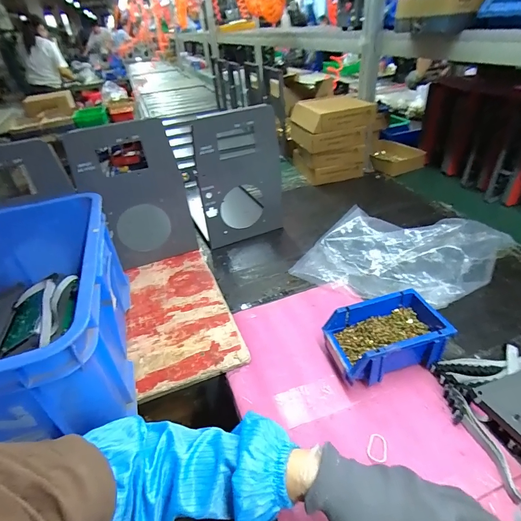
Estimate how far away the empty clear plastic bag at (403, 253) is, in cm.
68.8
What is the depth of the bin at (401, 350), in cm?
50.9
